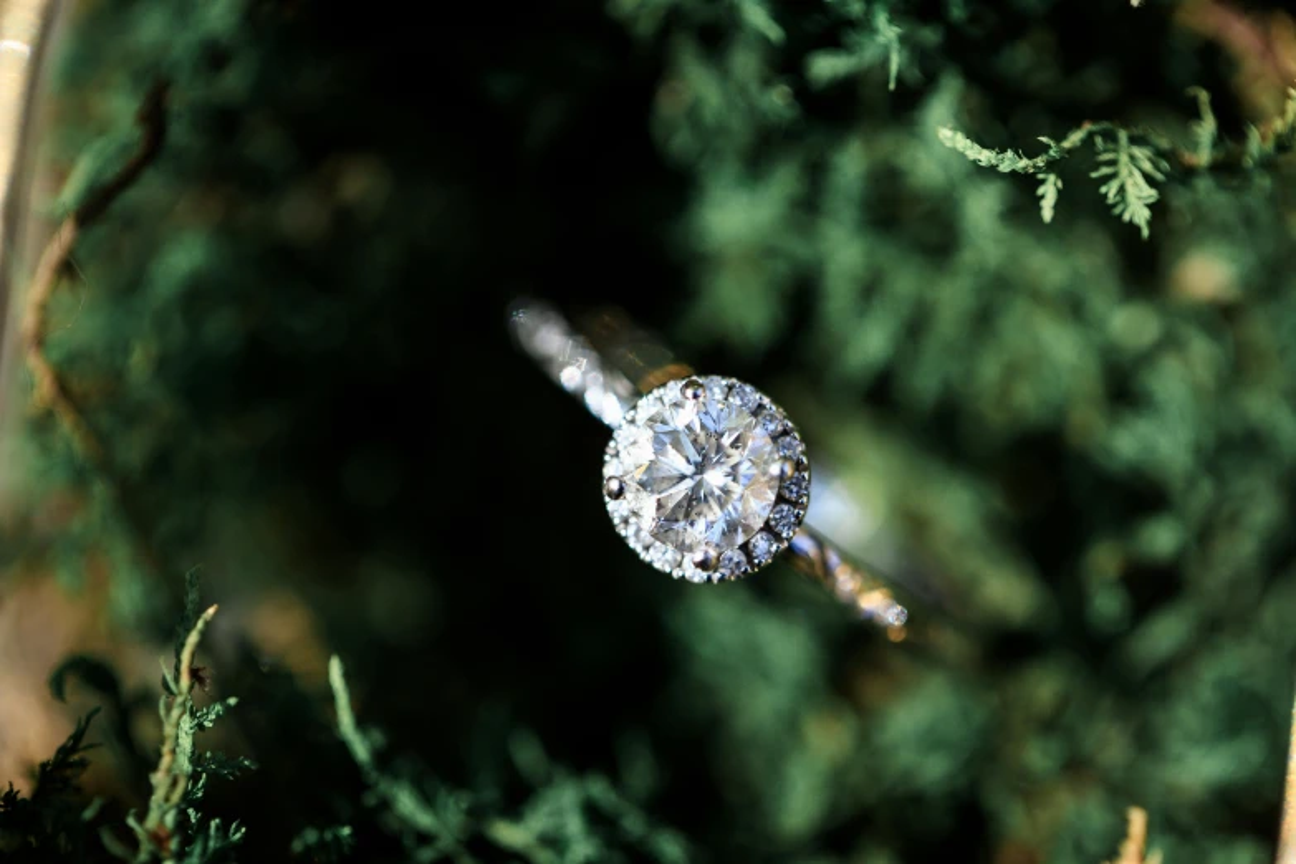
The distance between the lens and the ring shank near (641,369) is 2.4 inches.
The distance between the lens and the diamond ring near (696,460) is 2.1 inches.
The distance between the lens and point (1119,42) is 2.3 inches.
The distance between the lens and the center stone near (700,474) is 2.1 inches.
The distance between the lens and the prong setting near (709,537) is 2.0 inches.
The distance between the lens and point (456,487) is 2.8 inches.
